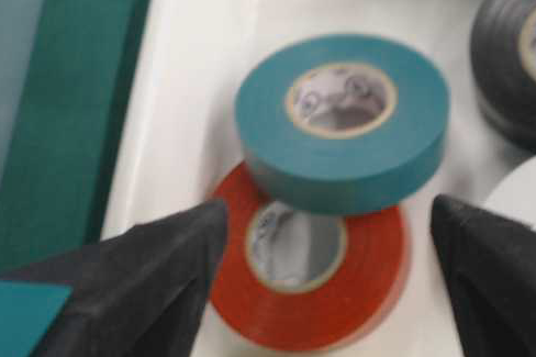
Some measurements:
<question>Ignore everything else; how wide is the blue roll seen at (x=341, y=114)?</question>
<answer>6.6 cm</answer>
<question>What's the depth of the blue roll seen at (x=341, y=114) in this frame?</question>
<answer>23.1 cm</answer>
